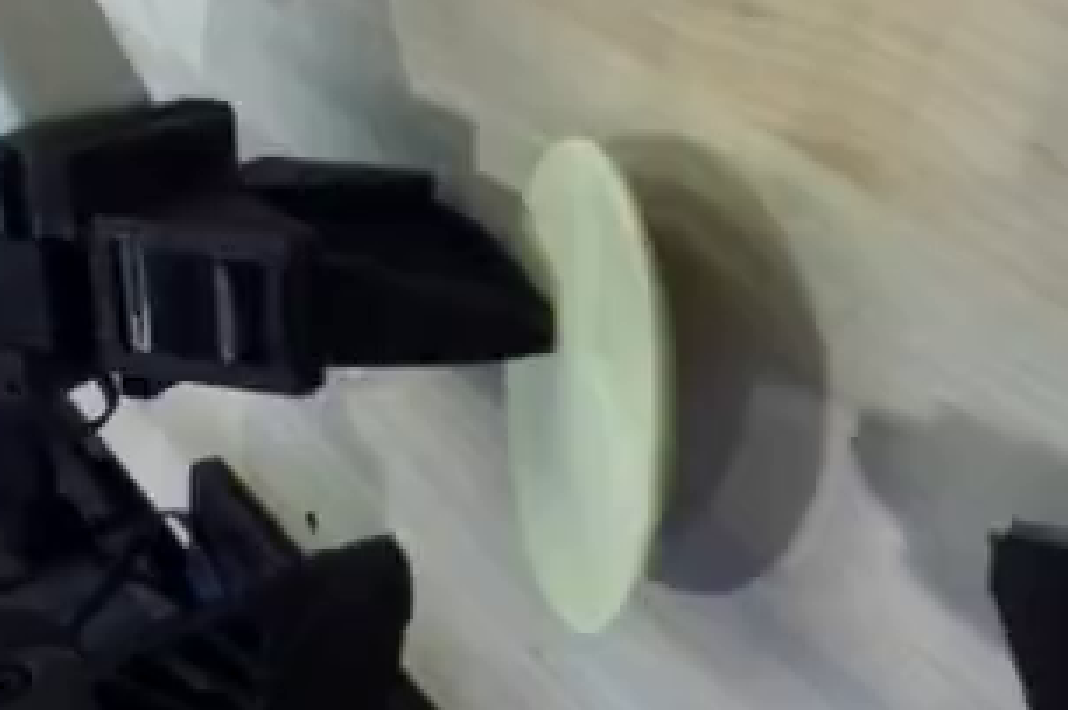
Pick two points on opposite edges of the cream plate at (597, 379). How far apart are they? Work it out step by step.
Actual size ~ 11.2 cm
Opposite edges: (590, 141), (590, 631)
Size in pixels = 631 - 141 = 490 px
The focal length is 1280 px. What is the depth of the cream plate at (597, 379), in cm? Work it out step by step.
Depth = focal length * actual size / size in pixels = 1280 * 11.2 / 490 = 29.3 cm
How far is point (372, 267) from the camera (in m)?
0.30
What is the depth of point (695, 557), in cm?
32.1
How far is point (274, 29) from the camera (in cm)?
41.4
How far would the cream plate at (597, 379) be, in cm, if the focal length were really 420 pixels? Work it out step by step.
Depth = focal length * actual size / size in pixels = 420 * 11.2 / 490 = 9.6 cm
